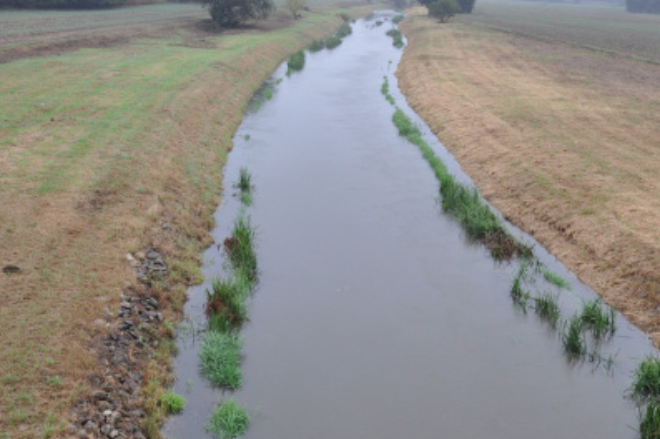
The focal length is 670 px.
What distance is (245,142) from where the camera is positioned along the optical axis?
76.9 ft

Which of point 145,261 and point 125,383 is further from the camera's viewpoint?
point 145,261

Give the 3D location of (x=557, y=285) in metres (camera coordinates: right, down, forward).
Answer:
(4.43, 1.27, 12.59)

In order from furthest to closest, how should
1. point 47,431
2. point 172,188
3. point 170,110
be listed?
point 170,110 → point 172,188 → point 47,431

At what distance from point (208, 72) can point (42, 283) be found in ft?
70.7

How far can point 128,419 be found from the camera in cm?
863

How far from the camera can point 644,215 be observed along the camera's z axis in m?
13.9

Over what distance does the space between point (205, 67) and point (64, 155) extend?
16.1 metres

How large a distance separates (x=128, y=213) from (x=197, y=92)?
1307 centimetres

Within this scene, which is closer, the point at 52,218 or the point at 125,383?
the point at 125,383

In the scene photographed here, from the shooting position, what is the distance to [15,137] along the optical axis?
18319 mm

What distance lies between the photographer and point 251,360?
33.9 feet

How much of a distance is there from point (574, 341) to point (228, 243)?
739 centimetres

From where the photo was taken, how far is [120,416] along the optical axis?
28.3 feet

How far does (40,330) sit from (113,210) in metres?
4.98

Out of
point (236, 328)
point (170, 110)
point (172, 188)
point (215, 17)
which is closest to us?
point (236, 328)

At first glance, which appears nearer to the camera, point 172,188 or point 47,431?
point 47,431

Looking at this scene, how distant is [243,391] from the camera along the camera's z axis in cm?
953

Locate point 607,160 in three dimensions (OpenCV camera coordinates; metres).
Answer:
(7.65, -1.64, 17.90)

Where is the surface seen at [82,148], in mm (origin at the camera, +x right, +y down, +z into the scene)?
(-6182, -1747, 17746)

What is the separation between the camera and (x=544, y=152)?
63.0 feet

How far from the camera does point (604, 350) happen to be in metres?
10.4

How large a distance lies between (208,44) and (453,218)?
100 feet
